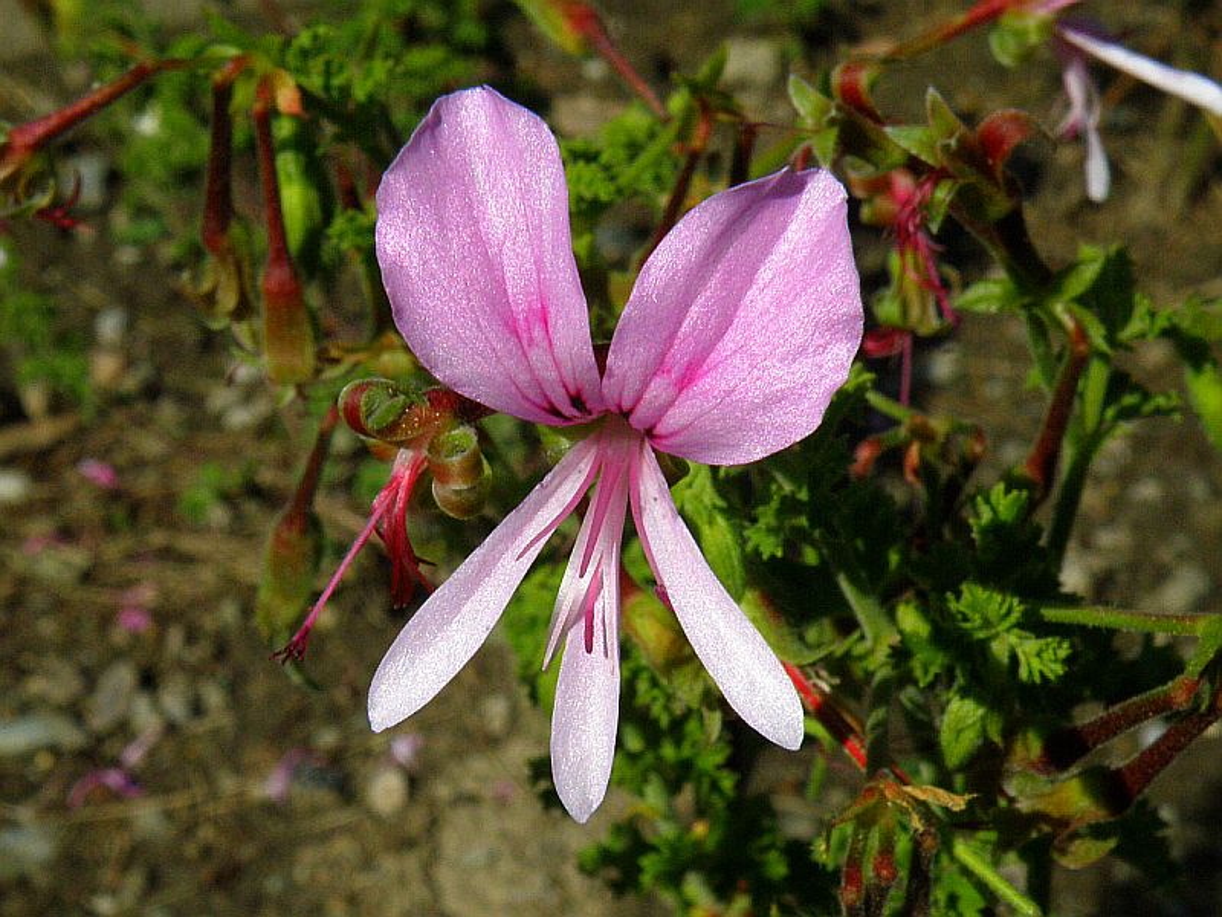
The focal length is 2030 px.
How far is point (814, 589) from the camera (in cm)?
13.0
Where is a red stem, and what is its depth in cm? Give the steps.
Location: (220, 162)
Endpoints: (214, 255), (231, 60)
Span in the image = sqrt((231 - 214)^2 + (255 - 60)^2) = 196 px
Actual span: about 1.2 cm
Depth = focal length * actual span / span in the image = 2030 * 1.2 / 196 = 12.4 cm
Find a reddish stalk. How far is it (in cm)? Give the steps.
Location: (278, 269)
Endpoints: (260, 83), (290, 382)
Span in the image = sqrt((290 - 260)^2 + (382 - 83)^2) = 301 px
Actual span: about 1.9 cm
Depth = focal length * actual span / span in the image = 2030 * 1.9 / 301 = 12.8 cm
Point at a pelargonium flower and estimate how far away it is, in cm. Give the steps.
Location: (657, 387)
Endpoints: (529, 112), (602, 797)
Span in the image = sqrt((602 - 529)^2 + (797 - 112)^2) = 689 px
Actual span: about 3.5 cm
Depth = focal length * actual span / span in the image = 2030 * 3.5 / 689 = 10.3 cm
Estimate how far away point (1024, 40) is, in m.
0.133
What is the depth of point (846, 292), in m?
0.097
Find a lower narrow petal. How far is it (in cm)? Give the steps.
Location: (714, 613)
Endpoints: (634, 466), (790, 748)
Span in the image = sqrt((790 - 634)^2 + (748 - 466)^2) = 322 px
Actual span: about 1.7 cm
Depth = focal length * actual span / span in the image = 2030 * 1.7 / 322 = 10.7 cm
